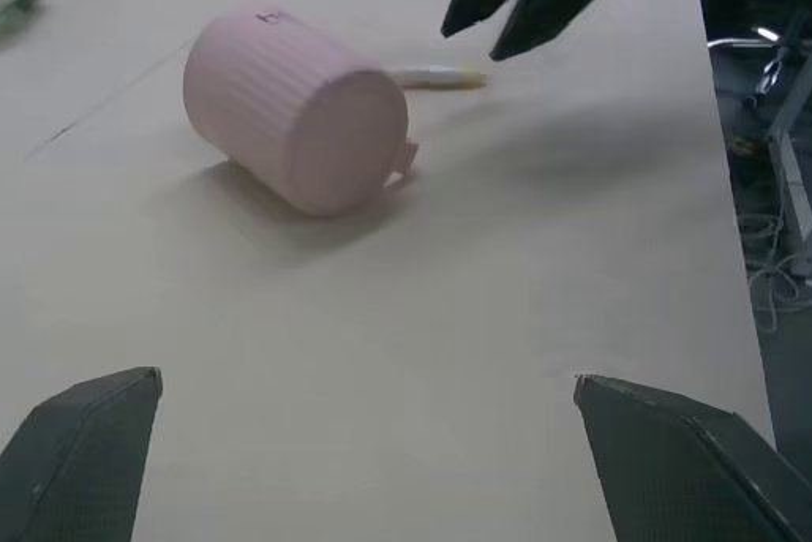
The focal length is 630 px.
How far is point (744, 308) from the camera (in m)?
0.25
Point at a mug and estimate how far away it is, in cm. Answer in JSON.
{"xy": [293, 112], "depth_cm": 24.8}
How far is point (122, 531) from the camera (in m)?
0.08
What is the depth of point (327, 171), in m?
0.27
